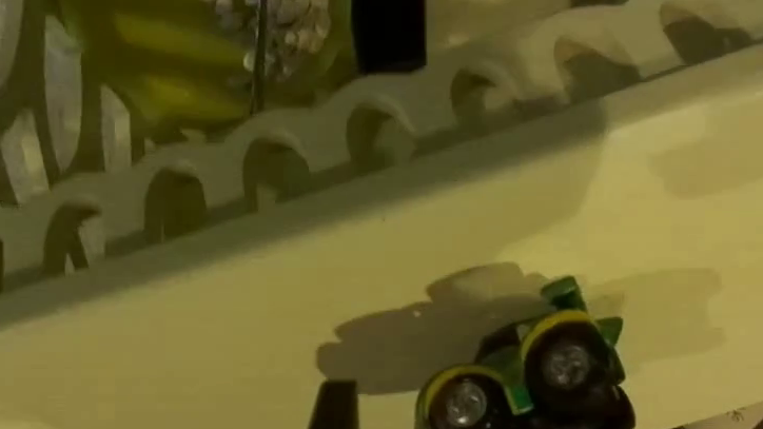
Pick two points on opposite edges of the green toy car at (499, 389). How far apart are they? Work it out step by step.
Real size ≈ 7.3 cm
Endpoints: (415, 415), (617, 354)
Size in pixels = √((617 − 415)² + (415 − 354)²) = 211 px
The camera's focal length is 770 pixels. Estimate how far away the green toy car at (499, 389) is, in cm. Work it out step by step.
Depth = focal length × real size ÷ size in pixels = 770 × 7.3 ÷ 211 = 26.6 cm
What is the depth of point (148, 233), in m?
0.279
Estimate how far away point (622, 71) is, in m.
0.267
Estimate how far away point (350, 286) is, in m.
0.252
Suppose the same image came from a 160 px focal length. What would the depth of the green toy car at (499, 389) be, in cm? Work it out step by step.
Depth = focal length × real size ÷ size in pixels = 160 × 7.3 ÷ 211 = 5.5 cm
